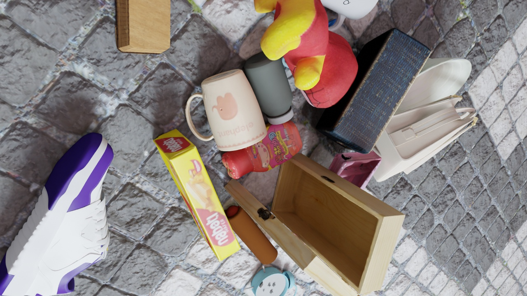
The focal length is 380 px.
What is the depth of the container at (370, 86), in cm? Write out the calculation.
Edge pixels: (405, 34), (339, 144)
True size ≈ 21.5 cm
Size in pixels = sqrt((405 - 339)^2 + (144 - 34)^2) = 128 px
Depth = focal length * true size / size in pixels = 380 * 21.5 / 128 = 63.8 cm
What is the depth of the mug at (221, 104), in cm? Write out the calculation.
Edge pixels: (209, 77), (237, 150)
True size ≈ 11.7 cm
Size in pixels = sqrt((237 - 209)^2 + (150 - 77)^2) = 78 px
Depth = focal length * true size / size in pixels = 380 * 11.7 / 78 = 57.0 cm
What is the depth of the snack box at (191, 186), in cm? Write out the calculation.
Edge pixels: (168, 132), (230, 255)
True size ≈ 21.3 cm
Size in pixels = sqrt((230 - 168)^2 + (255 - 132)^2) = 138 px
Depth = focal length * true size / size in pixels = 380 * 21.3 / 138 = 58.7 cm
